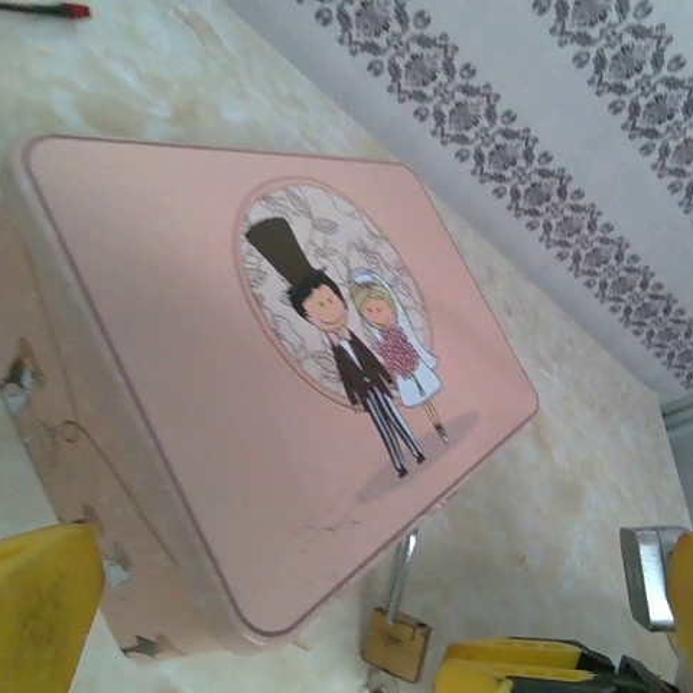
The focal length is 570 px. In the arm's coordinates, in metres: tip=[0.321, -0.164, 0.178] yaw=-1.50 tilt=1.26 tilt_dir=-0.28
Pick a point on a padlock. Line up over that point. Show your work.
Padlock: pixel (397, 635)
Spot straight below the gripper: (143, 627)
Error right in the image ~ 0.153 m
Error up in the image ~ 0.024 m
Image right, in the arm's axes = (cos(yaw), sin(yaw)) = (cos(-1.50), sin(-1.50)) = (0.071, -0.997)
Image up, in the arm's axes = (-sin(yaw), cos(yaw)) = (0.997, 0.071)
Move = error right * image right + error up * image up = 0.153 * (0.071, -0.997) + 0.024 * (0.997, 0.071) = (0.035, -0.151) m
Goal = tip + move = (0.321, -0.164) + (0.035, -0.151) = (0.356, -0.315) m
Length of the move = sqrt(0.035**2 + (-0.151)**2) = 0.155 m
Lined up already (within 0.02 m)? 0.155 >= 0.02, so no
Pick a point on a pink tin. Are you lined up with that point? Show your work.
Pink tin: pixel (253, 364)
Spot straight below the gripper: (143, 627)
Error right in the image ~ 0.016 m
Error up in the image ~ 0.088 m
Image right, in the arm's axes = (cos(yaw), sin(yaw)) = (cos(-1.50), sin(-1.50)) = (0.071, -0.997)
Image up, in the arm's axes = (-sin(yaw), cos(yaw)) = (0.997, 0.071)
Move = error right * image right + error up * image up = 0.016 * (0.071, -0.997) + 0.088 * (0.997, 0.071) = (0.089, -0.010) m
Goal = tip + move = (0.321, -0.164) + (0.089, -0.010) = (0.410, -0.174) m
Length of the move = sqrt(0.089**2 + (-0.010)**2) = 0.090 m
Lined up (within 0.02 m)? 0.090 >= 0.02, so no
